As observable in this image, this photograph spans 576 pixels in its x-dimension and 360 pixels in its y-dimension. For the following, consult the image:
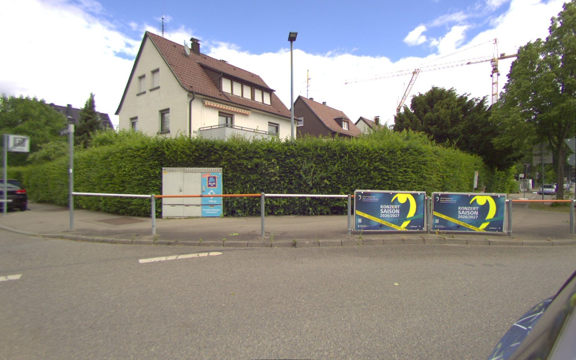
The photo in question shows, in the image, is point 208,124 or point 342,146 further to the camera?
point 208,124

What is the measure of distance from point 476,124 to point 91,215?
21.2 meters

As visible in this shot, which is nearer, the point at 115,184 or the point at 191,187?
the point at 191,187

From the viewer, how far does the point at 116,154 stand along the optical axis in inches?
418

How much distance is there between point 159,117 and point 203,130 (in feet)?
13.2

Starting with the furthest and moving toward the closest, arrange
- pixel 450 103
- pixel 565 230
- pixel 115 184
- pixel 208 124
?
pixel 450 103
pixel 208 124
pixel 115 184
pixel 565 230

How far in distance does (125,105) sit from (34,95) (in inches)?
850

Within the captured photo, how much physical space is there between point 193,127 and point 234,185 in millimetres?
9048

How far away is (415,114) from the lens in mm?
21050

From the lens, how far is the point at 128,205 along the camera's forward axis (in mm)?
10484

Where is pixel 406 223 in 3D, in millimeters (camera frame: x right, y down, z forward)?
(3002, 1123, 7313)

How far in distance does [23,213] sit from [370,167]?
1366cm

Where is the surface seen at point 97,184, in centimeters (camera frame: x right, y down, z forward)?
(-729, 31, 1161)

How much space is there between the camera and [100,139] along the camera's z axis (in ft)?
45.9

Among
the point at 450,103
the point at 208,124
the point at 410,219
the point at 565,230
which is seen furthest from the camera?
the point at 450,103

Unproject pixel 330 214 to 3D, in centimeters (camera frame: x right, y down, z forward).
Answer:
(158, 126, 1014)

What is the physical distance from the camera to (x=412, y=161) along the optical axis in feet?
35.3

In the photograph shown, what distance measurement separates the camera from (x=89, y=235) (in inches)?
270

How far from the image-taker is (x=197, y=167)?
1003 cm

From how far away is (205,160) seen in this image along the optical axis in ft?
33.2

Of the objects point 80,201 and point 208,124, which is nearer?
point 80,201

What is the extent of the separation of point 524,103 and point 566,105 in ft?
7.95

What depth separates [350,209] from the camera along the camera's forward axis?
278 inches
